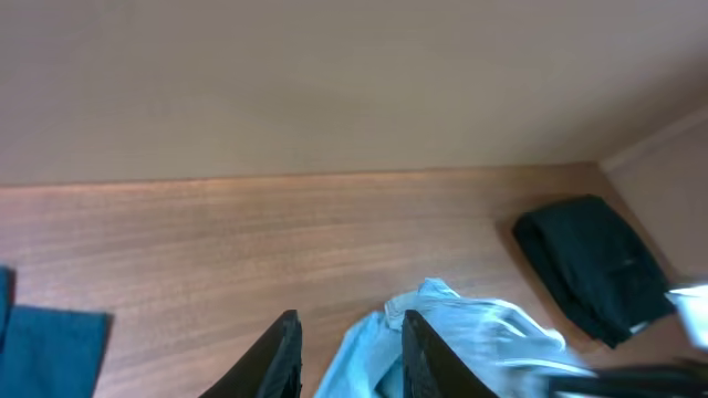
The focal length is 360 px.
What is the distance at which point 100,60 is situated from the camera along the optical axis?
327 mm

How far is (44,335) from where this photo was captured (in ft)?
1.204

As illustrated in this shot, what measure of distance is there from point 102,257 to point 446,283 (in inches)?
18.68

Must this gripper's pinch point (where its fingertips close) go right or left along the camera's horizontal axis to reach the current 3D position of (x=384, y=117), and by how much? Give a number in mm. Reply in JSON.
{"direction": "right", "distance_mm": 43}

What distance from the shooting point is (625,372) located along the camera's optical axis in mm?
222

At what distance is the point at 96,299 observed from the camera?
404 mm

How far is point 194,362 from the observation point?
403mm

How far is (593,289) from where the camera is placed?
0.585 meters

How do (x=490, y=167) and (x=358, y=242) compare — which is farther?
(x=490, y=167)

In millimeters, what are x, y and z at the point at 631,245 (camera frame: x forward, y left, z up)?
(675, -524, -87)

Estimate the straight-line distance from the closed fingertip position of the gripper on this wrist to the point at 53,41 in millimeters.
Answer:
368

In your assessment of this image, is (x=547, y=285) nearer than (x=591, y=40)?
No

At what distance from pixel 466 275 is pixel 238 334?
361 millimetres

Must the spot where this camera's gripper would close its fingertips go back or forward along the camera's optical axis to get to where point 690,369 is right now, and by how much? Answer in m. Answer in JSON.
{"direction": "forward", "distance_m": 0.114}

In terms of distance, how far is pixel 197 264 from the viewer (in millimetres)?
461

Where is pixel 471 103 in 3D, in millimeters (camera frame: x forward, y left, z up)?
(549, -178, 148)

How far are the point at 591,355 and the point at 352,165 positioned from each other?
50.6 cm

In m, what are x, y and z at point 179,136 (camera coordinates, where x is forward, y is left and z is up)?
(0.442, 0.217, 0.079)

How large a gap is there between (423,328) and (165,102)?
40.5cm

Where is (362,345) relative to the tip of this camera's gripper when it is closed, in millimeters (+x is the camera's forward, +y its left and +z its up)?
(367, -10, -154)

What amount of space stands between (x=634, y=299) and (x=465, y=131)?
1.360ft

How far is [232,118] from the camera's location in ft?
1.445

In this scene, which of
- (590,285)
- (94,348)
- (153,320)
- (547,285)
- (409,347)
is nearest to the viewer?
(409,347)

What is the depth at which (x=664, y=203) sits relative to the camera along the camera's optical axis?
0.817 metres

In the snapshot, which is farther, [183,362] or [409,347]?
[183,362]

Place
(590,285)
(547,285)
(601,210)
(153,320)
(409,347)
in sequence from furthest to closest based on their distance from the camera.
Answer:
(601,210), (547,285), (590,285), (153,320), (409,347)

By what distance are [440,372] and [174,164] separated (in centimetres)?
50.0
